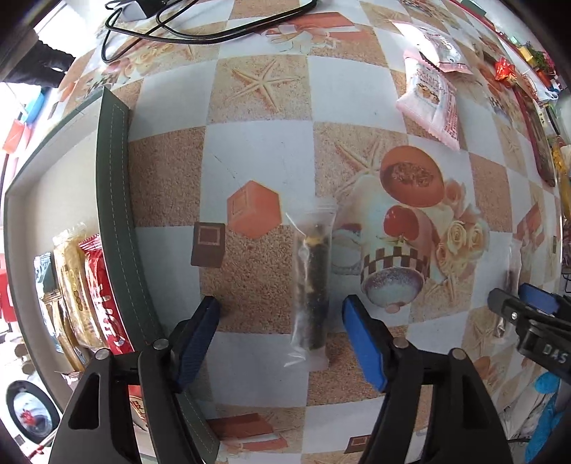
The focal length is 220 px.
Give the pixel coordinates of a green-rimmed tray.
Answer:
(118,221)

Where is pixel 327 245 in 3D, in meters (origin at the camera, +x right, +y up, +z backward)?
(0.022, -0.001, -0.103)

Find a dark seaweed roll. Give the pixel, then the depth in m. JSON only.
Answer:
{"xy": [314, 285], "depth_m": 0.103}

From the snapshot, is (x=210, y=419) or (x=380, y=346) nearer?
(x=380, y=346)

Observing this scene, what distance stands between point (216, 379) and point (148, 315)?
0.180 feet

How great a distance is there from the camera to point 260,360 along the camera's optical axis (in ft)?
0.359

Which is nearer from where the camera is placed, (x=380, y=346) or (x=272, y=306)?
(x=380, y=346)

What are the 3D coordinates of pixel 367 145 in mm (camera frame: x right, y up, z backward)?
(47, 54, -105)

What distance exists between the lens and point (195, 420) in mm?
101

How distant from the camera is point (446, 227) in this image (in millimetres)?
106

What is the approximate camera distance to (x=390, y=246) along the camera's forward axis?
0.349 ft

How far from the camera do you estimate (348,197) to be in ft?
0.347

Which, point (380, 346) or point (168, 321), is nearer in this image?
point (380, 346)

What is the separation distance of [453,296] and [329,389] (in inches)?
3.88

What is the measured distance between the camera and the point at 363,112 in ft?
0.341

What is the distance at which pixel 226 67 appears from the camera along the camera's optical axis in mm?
104

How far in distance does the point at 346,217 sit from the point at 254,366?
95 millimetres

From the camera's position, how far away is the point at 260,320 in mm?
109

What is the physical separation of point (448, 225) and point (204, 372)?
0.568 feet
